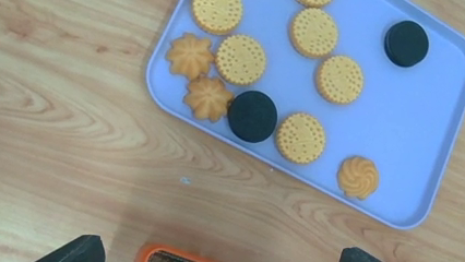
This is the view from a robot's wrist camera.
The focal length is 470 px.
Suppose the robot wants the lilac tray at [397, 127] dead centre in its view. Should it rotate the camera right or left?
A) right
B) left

A)

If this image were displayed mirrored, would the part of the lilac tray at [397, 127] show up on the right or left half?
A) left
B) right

A)

